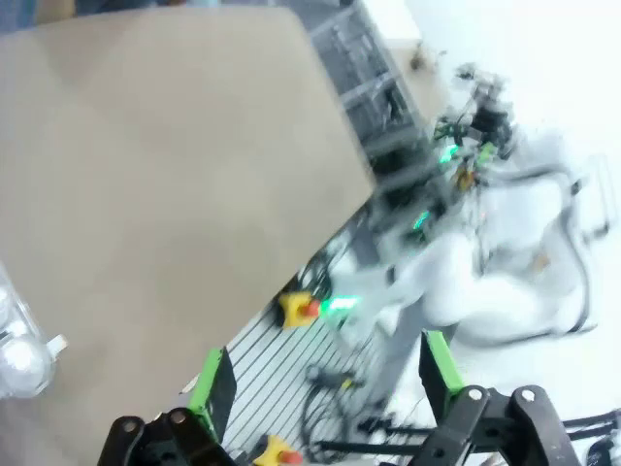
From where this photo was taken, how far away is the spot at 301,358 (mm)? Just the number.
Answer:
871
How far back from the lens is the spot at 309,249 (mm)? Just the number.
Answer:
762
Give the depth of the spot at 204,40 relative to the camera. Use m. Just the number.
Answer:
0.601
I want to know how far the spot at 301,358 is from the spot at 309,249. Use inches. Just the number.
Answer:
11.9
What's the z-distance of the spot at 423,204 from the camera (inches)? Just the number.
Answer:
113.3
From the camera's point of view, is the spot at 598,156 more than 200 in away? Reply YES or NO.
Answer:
NO
